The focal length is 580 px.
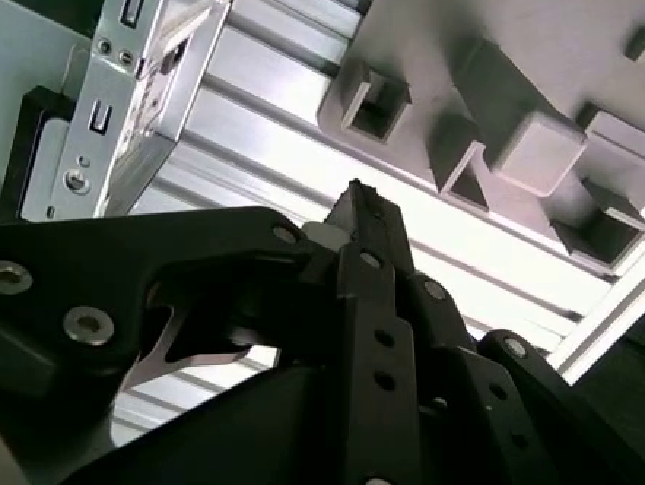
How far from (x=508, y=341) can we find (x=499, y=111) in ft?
0.48

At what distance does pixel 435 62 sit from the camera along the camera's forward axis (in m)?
0.34

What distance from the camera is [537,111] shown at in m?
0.21

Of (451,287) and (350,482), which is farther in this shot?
(451,287)

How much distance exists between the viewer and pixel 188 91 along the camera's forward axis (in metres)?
0.35

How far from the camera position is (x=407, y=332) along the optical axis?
0.10 meters

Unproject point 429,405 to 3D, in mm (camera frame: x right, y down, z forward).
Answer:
(18, 28, 98)

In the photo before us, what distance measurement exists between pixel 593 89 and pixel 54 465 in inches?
13.82

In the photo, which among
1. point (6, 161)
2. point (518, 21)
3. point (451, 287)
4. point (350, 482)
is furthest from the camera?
point (451, 287)

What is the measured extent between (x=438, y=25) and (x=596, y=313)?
24.7 centimetres

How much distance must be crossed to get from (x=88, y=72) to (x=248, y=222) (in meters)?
0.10

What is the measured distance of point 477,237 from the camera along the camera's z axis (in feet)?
1.32

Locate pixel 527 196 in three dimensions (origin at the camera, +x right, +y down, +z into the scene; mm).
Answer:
(134, -30, 377)

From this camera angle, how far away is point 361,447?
2.71 inches

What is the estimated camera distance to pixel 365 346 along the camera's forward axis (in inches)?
3.47

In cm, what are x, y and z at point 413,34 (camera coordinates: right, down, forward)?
(5.2, -11.8, 33.0)

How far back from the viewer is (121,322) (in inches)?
3.05

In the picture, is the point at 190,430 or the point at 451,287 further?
the point at 451,287

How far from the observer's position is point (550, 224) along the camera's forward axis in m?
0.39

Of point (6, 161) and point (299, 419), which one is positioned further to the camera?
point (6, 161)

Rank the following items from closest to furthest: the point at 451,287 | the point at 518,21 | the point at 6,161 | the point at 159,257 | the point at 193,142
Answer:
1. the point at 159,257
2. the point at 6,161
3. the point at 518,21
4. the point at 193,142
5. the point at 451,287

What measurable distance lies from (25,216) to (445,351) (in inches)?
6.73
